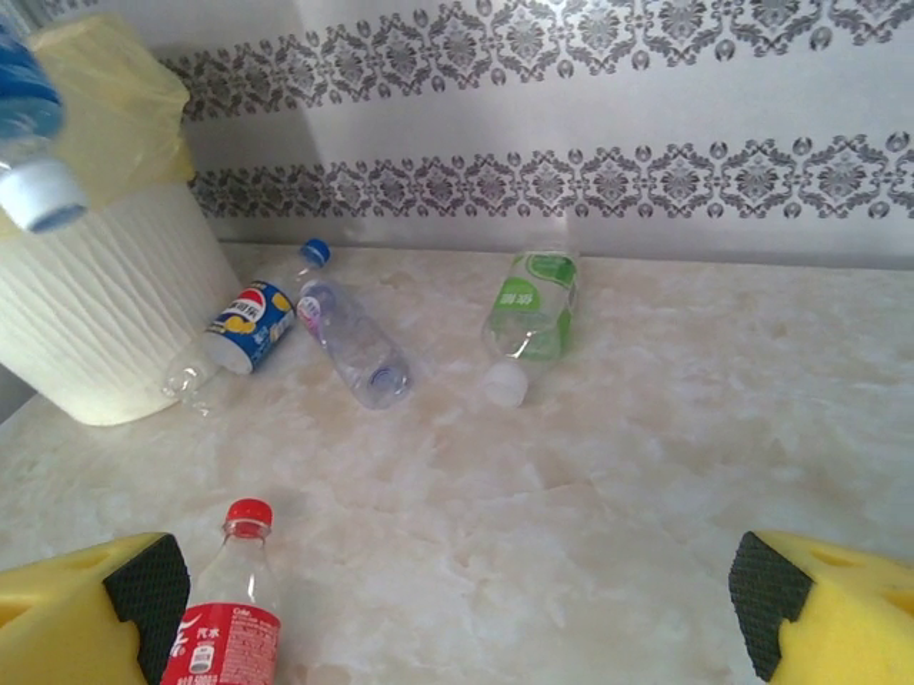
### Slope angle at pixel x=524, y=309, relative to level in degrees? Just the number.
12

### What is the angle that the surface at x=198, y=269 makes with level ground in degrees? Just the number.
86

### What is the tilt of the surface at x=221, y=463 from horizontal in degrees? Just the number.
0

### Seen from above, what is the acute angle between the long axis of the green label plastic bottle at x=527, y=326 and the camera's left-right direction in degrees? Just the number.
67

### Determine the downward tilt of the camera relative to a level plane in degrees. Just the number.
41

